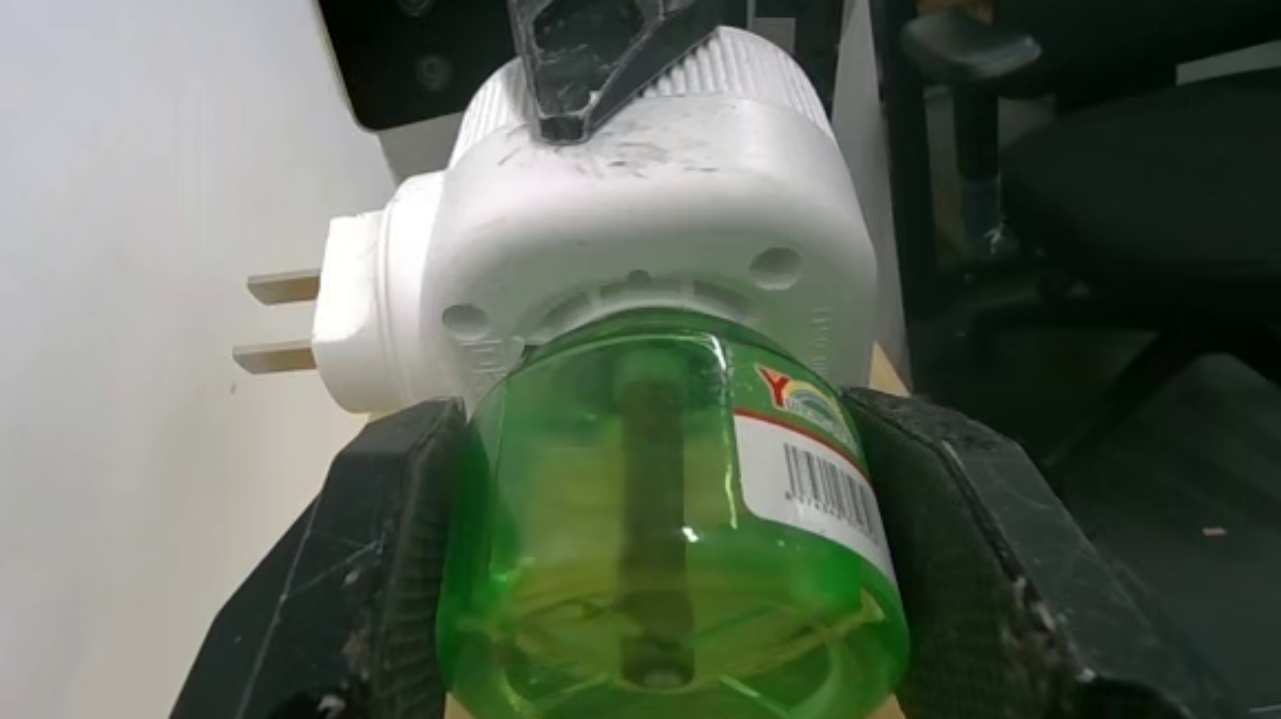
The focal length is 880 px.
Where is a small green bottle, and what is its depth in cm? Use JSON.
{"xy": [673, 589], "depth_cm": 6.8}
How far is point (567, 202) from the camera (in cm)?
8.9
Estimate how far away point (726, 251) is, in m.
0.091
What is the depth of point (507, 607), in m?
0.071
